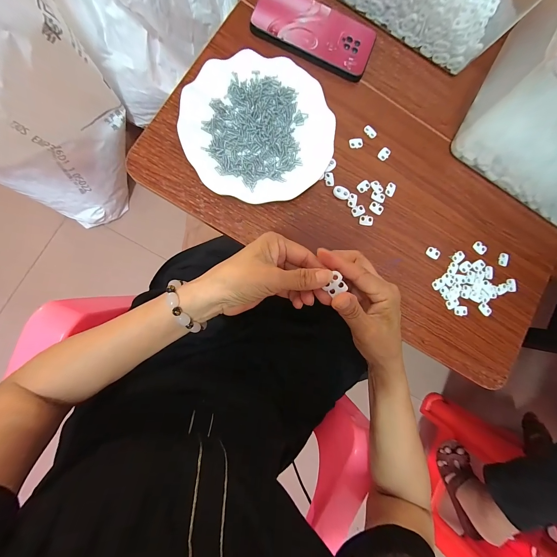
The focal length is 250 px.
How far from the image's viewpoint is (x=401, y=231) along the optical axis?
1.114 ft

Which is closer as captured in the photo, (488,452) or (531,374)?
(488,452)

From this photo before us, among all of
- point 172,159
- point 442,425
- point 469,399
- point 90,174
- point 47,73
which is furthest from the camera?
point 469,399

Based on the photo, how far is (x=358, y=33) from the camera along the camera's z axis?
0.337 metres

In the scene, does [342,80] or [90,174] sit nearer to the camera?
[342,80]

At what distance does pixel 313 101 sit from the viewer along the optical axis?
1.041ft

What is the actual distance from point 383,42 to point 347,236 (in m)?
0.293

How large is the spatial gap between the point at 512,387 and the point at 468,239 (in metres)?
0.962

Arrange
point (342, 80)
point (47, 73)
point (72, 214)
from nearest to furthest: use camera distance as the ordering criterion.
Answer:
point (342, 80), point (47, 73), point (72, 214)

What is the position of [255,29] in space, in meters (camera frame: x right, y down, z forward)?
(-0.031, -0.335, 0.331)

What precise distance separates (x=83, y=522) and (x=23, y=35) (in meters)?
0.657

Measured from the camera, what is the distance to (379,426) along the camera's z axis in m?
0.301

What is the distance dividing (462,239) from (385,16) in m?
0.330

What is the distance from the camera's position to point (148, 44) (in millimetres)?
523

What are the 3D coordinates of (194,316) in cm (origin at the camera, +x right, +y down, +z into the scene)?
(-8.1, 3.7, 23.9)

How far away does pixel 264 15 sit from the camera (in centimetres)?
32.3

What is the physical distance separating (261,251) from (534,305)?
1.342 ft

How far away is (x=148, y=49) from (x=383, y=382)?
771mm

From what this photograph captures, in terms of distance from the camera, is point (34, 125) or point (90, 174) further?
point (90, 174)

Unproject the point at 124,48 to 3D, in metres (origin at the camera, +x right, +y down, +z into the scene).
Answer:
(-0.335, -0.502, 0.536)

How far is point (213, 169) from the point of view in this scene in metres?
0.294

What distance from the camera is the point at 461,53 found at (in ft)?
1.107

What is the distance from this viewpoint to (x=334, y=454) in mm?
369
